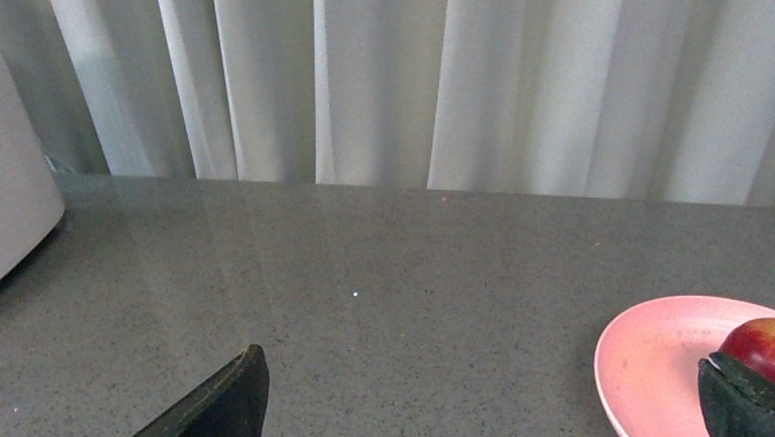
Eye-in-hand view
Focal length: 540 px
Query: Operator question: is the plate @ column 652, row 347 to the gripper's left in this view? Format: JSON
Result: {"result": false}
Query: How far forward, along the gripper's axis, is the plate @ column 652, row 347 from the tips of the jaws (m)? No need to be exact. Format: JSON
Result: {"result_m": 0.28}
